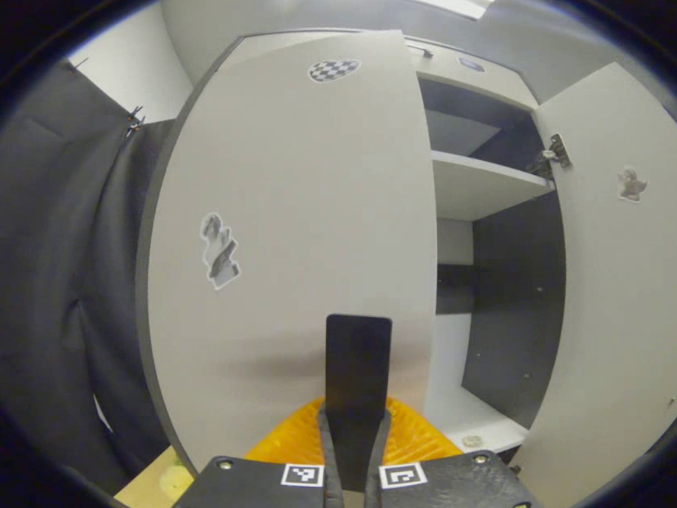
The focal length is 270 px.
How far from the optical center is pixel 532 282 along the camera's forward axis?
13.51 inches

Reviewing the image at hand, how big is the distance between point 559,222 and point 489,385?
391mm

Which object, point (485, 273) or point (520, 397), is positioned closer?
point (520, 397)

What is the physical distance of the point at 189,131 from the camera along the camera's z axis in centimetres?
24.1

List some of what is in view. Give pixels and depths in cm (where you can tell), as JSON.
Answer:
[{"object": "figure sticker", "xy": [220, 251]}, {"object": "light shelf", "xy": [480, 185], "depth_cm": 34.5}, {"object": "chequered sticker", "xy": [332, 69]}]

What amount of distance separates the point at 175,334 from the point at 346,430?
200 mm

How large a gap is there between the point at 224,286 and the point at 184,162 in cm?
16.2

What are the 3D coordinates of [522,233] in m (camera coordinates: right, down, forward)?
(0.322, -0.045, 0.378)

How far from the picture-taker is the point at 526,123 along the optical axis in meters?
0.315

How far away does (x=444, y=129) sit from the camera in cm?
44.0

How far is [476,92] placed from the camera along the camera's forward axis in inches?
11.72

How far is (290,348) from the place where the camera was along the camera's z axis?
0.210 metres

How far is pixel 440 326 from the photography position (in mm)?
534

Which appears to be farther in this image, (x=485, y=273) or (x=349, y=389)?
(x=485, y=273)

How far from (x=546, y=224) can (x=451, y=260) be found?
0.255 m

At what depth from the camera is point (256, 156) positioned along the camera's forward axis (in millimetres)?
236

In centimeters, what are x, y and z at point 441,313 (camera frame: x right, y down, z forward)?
(22.9, 14.8, 53.5)

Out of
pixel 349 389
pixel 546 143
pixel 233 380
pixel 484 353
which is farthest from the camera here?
pixel 484 353
